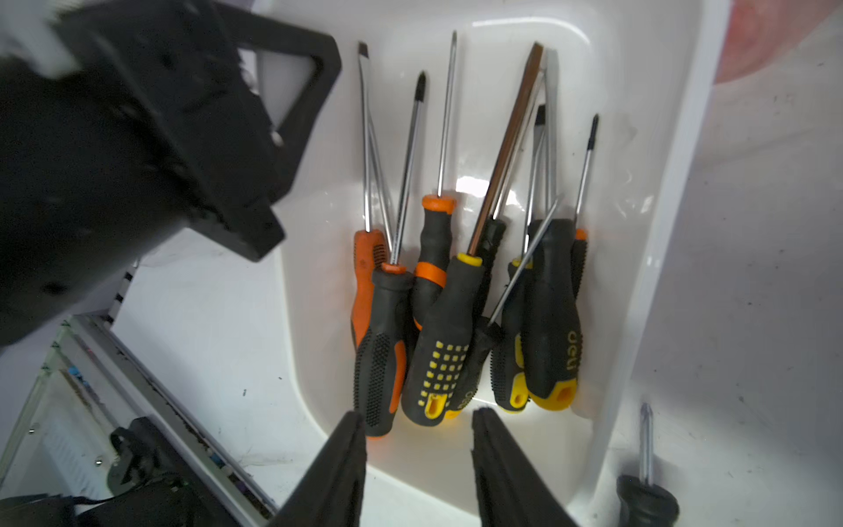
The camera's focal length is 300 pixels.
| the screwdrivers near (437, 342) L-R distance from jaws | right: 1.0 cm |
